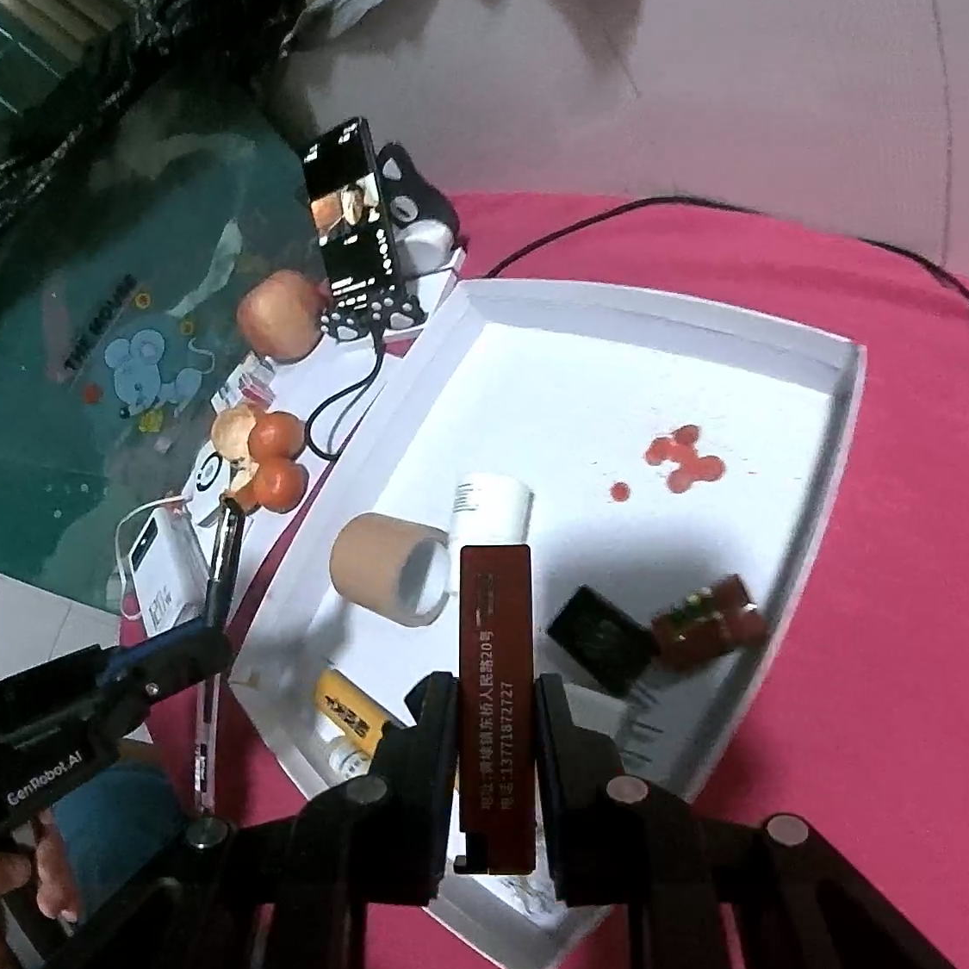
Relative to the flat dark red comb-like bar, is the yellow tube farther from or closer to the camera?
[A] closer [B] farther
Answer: [B]
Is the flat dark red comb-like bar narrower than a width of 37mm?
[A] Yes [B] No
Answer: [A]
